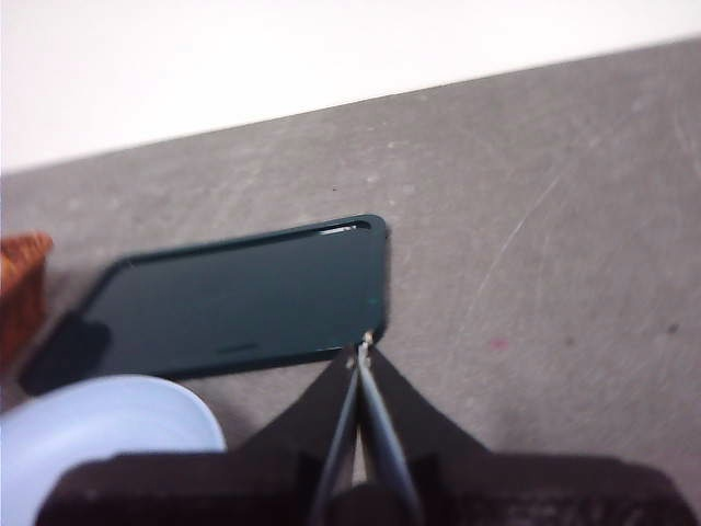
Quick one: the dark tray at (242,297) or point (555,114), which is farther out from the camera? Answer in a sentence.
I think point (555,114).
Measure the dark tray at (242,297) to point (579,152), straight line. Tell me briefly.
Somewhere around 32.4 cm.
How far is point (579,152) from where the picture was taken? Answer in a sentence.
The depth is 45.0 cm.
